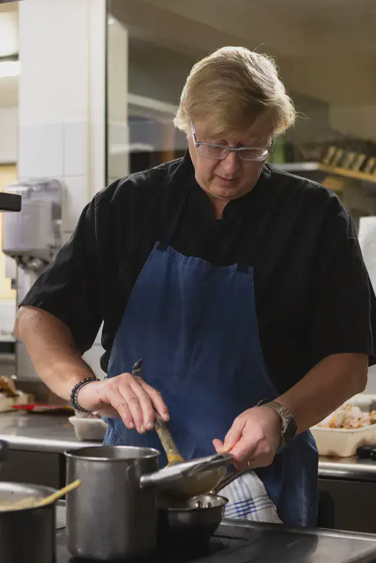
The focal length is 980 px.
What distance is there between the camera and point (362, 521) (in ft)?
9.39

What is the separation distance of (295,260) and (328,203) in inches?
5.9

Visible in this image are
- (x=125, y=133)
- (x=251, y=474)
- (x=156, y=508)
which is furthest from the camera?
(x=125, y=133)

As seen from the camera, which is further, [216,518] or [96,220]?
[96,220]

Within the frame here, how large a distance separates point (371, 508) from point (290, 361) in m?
1.01

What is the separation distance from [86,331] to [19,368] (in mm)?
2185

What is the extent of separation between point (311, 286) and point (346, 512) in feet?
3.63

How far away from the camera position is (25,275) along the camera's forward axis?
164 inches

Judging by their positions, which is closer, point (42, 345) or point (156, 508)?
point (156, 508)

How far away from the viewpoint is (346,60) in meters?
3.60

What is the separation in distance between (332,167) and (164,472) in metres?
2.55

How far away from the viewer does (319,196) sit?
2088 mm

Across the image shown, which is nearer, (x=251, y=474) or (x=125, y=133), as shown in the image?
(x=251, y=474)

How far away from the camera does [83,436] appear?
3.33 meters

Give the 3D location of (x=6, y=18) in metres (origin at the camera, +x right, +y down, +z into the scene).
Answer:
(-0.90, -1.30, 4.83)

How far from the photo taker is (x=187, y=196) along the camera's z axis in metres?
2.12

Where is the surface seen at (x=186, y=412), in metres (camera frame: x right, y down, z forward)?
(0.00, 0.27, 2.02)

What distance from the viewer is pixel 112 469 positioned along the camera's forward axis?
3.91 feet

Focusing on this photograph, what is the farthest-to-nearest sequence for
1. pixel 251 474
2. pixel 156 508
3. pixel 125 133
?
pixel 125 133, pixel 251 474, pixel 156 508

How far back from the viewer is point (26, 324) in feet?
6.81

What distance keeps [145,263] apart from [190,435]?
0.38m

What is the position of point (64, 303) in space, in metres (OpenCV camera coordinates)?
(-0.26, 0.05, 2.09)

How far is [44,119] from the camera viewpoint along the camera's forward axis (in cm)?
416
